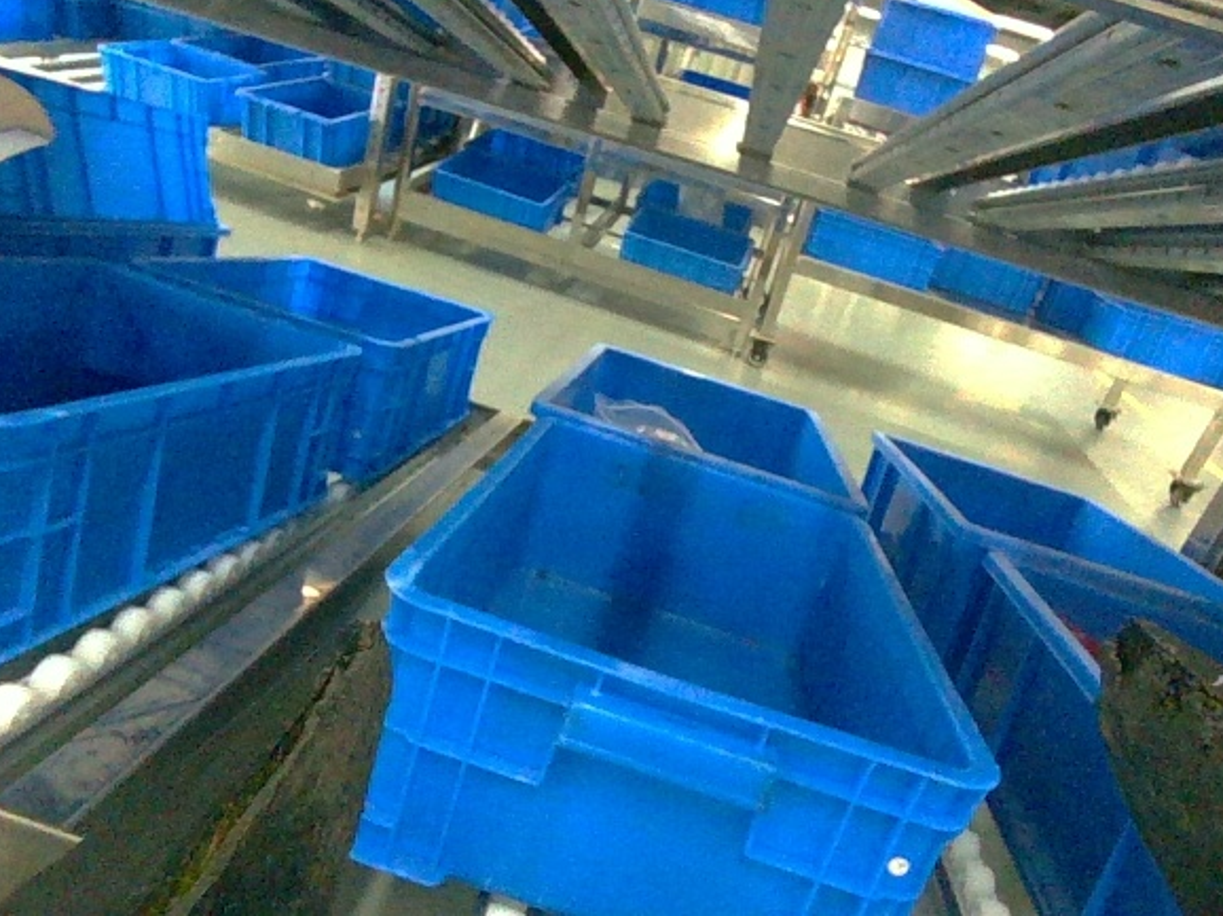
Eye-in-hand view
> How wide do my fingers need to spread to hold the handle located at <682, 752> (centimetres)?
Approx. 3.0 cm.
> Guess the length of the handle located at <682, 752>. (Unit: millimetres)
Approx. 99 mm.
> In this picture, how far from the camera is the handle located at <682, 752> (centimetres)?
Approx. 39.3 cm.
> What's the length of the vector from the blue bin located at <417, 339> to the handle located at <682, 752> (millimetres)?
Approx. 643 mm.
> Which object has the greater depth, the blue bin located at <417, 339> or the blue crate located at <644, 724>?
The blue bin.
